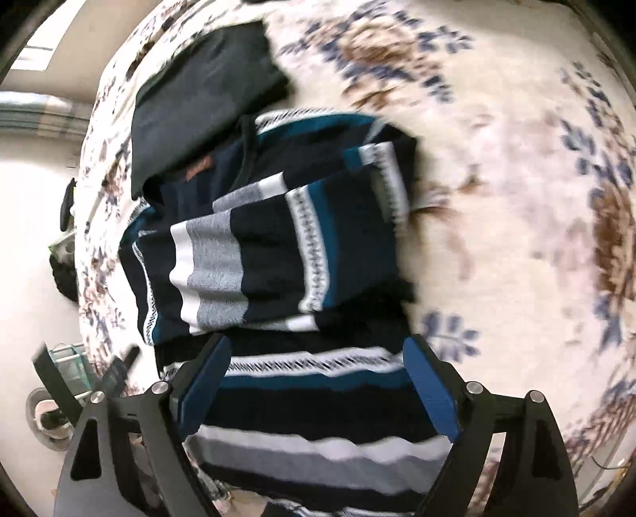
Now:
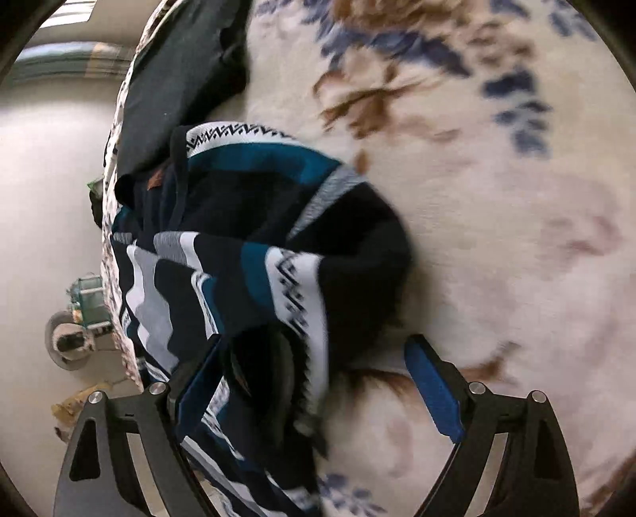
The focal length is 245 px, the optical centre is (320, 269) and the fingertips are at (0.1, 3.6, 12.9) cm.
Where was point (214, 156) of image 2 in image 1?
[288, 128]
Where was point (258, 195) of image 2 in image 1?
[330, 141]
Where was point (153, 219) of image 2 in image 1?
[200, 200]
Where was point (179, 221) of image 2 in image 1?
[246, 182]
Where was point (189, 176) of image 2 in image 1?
[259, 146]
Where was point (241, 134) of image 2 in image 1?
[312, 113]
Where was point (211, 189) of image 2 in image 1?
[283, 150]
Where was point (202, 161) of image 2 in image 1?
[273, 134]
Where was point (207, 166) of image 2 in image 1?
[280, 136]
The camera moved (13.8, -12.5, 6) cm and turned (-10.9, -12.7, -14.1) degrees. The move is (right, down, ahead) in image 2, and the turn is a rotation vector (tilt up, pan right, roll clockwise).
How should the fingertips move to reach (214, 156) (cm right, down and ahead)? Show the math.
Same point in image 1: (288, 128)
Lens distortion: too large to triangulate
Estimated depth ≈ 15.4 cm
Right of the camera ≈ -7.8 cm
Down from the camera ≈ -8.3 cm
From the fingertips = (right, down, depth) - fingertips = (-7.8, -8.3, 15.4) - (0.1, 3.6, 12.9) = (-7.9, -11.9, 2.5) cm
Between the fingers? no
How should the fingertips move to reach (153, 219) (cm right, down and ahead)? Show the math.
Same point in image 1: (200, 200)
Lens distortion: too large to triangulate
Estimated depth ≈ 23.3 cm
Right of the camera ≈ -19.5 cm
Down from the camera ≈ -5.8 cm
From the fingertips = (right, down, depth) - fingertips = (-19.5, -5.8, 23.3) - (0.1, 3.6, 12.9) = (-19.6, -9.4, 10.4) cm
Between the fingers? no
